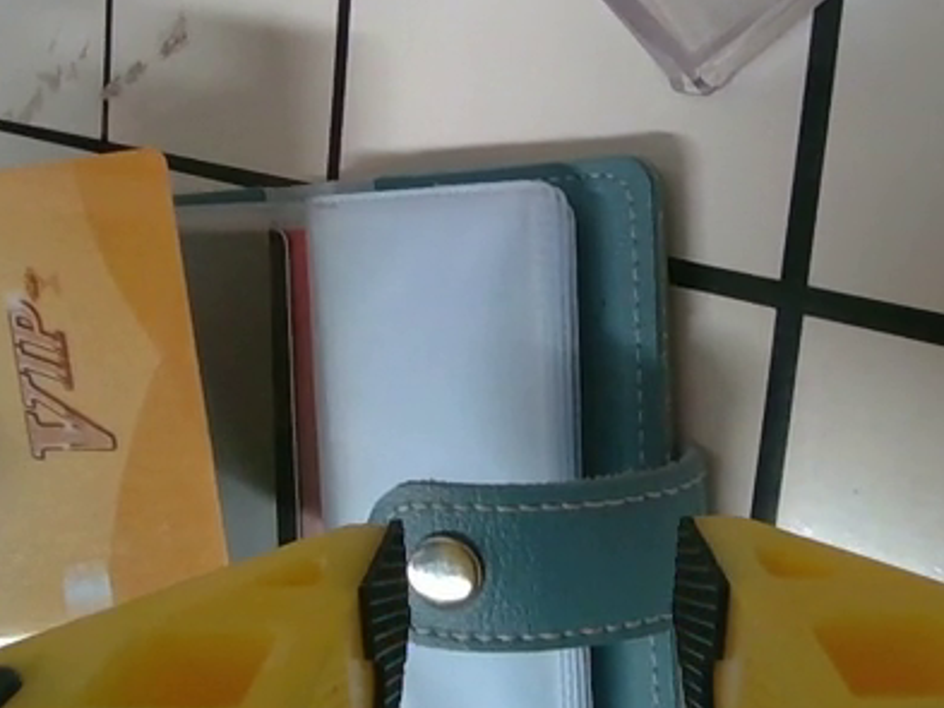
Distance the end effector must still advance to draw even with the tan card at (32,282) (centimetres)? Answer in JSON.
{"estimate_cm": 7.3}

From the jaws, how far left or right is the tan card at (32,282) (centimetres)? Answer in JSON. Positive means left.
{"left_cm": 8.7}

